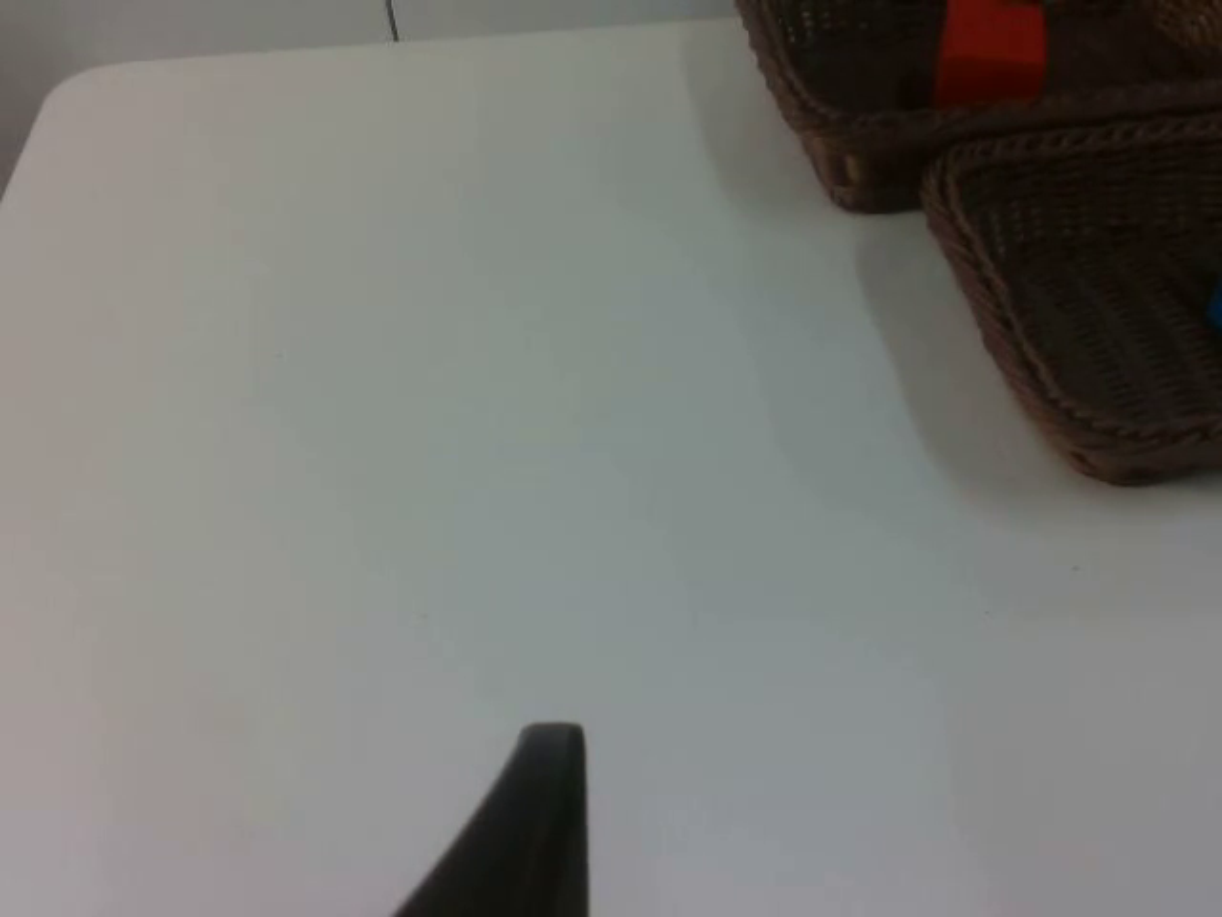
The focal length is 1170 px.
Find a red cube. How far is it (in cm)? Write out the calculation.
Position in the image: (993, 48)
Edge pixels: (940, 54), (1045, 54)
Apparent size = 1045 - 940 = 105 px
True size ≈ 5.1 cm
Distance from the camera = focal length × true size / apparent size = 1170 × 5.1 / 105 = 56.8 cm
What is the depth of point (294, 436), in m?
0.532
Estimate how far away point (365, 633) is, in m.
0.463
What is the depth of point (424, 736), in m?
0.434
